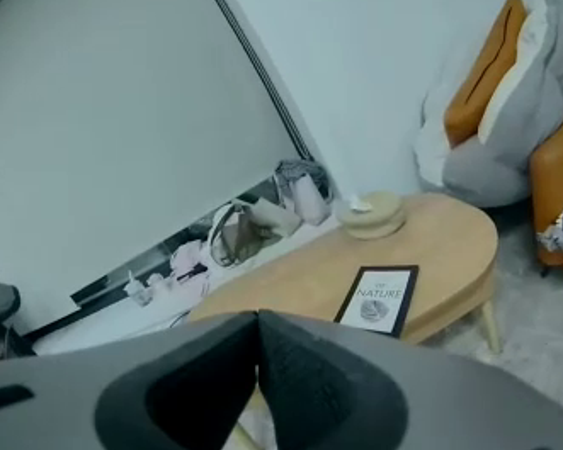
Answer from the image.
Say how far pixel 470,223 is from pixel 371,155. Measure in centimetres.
61 cm

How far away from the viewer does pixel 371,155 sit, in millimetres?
1111 mm

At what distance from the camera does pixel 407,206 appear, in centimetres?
83 cm

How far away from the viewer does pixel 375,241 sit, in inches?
30 in

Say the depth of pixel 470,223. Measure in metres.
0.60 m

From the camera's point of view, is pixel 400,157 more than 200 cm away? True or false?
false

